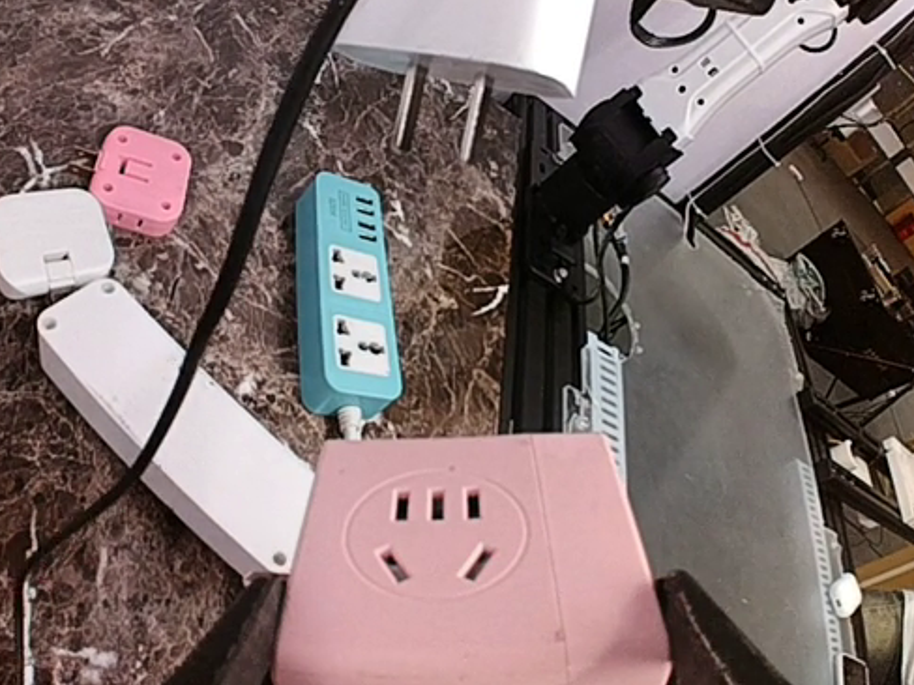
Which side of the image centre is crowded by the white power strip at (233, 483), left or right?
Left.

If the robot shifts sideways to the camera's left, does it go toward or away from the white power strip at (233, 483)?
Toward.

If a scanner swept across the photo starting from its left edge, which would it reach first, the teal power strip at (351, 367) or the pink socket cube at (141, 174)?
The pink socket cube.

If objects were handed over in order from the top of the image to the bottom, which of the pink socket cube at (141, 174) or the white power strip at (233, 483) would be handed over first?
The pink socket cube.

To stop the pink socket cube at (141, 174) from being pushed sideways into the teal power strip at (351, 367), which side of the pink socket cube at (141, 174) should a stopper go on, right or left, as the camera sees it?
Right.

